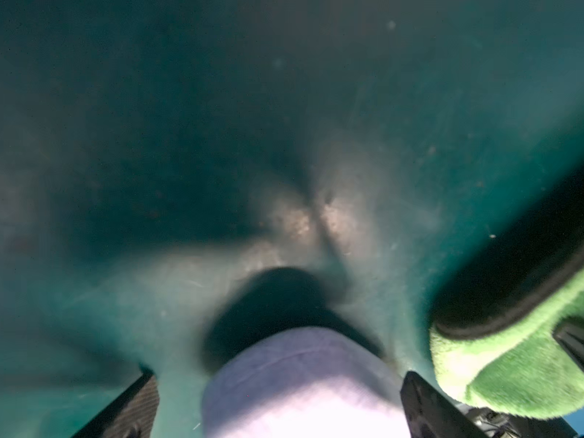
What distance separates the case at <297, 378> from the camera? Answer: Approx. 7.8 cm
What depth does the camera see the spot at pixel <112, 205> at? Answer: Approx. 5.4 cm
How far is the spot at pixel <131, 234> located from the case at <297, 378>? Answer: Approx. 6.5 cm
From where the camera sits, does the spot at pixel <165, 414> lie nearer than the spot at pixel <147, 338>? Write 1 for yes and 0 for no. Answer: 0
